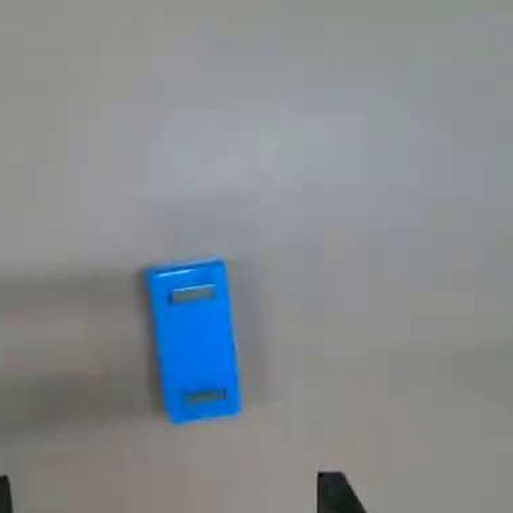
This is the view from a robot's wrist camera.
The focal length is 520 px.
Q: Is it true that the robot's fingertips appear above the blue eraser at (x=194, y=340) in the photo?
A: No.
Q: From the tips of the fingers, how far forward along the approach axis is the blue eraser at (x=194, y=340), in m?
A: The blue eraser at (x=194, y=340): 0.208 metres.
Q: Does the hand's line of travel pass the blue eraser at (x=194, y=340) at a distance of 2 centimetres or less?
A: yes
